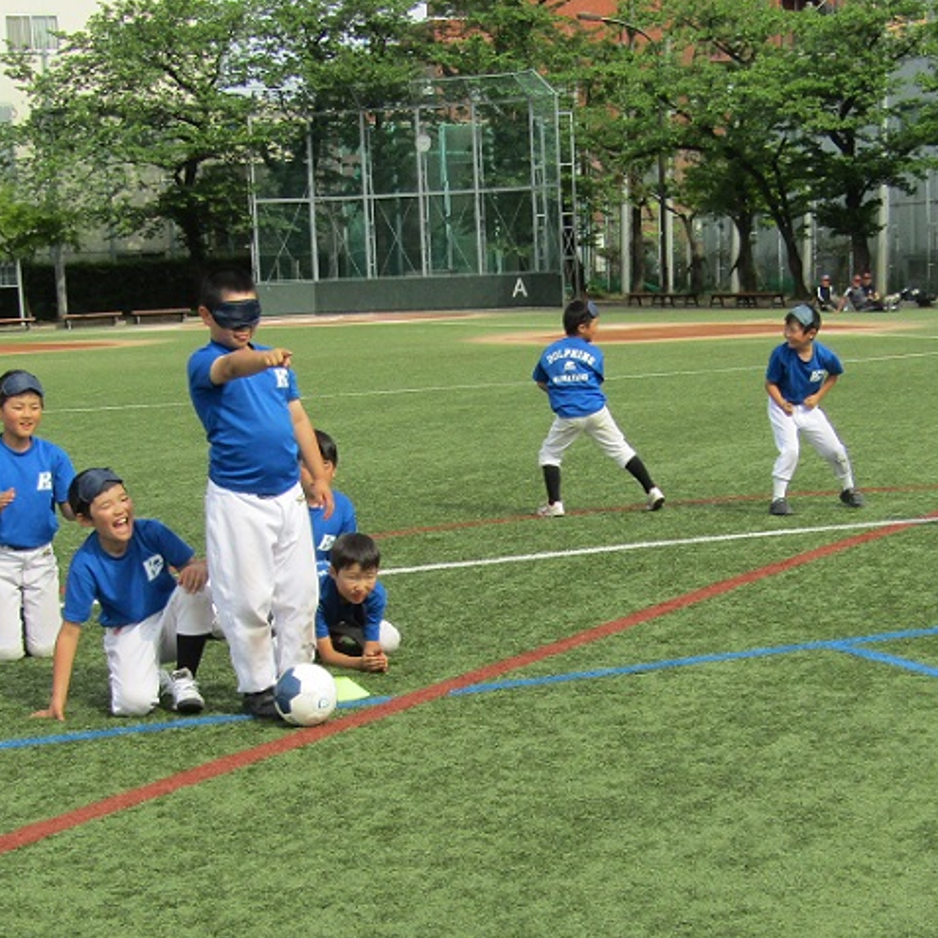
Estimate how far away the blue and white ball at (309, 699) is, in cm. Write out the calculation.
Edges: (305, 663), (305, 727)
True size ≈ 27.1 cm
Size in pixels = 727 − 663 = 64 px
Focal length ≈ 1770 px
Depth = focal length × true size ÷ size in pixels = 1770 × 27.1 ÷ 64 = 749.5 cm
